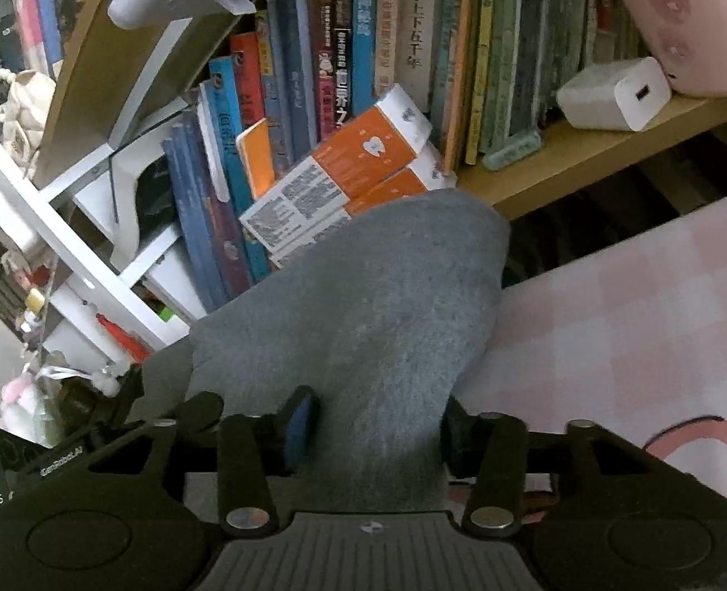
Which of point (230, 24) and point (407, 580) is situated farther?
point (230, 24)

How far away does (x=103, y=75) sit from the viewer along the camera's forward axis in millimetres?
284

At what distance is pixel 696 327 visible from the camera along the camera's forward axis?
11.6 centimetres

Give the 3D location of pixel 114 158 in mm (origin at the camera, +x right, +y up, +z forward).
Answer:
(-236, 130, 327)

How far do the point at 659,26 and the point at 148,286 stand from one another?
0.522 meters

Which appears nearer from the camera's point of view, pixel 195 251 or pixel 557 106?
pixel 557 106

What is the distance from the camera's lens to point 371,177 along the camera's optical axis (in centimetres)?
24.4

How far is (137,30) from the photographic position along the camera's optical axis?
26.3 cm

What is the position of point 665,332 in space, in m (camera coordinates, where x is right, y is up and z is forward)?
(0.114, -0.014, 0.126)

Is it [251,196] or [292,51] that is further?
[251,196]

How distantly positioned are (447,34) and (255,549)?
27.1 centimetres

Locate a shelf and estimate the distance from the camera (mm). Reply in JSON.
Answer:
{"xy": [632, 150], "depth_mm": 165}

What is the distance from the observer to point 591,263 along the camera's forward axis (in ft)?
0.599

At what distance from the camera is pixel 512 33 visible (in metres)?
0.200

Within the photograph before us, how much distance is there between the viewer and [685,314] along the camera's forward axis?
0.123m

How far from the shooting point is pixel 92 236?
19.10 inches

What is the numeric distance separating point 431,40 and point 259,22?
128 mm

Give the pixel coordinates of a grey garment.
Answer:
(383, 329)

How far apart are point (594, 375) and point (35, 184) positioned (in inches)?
20.77
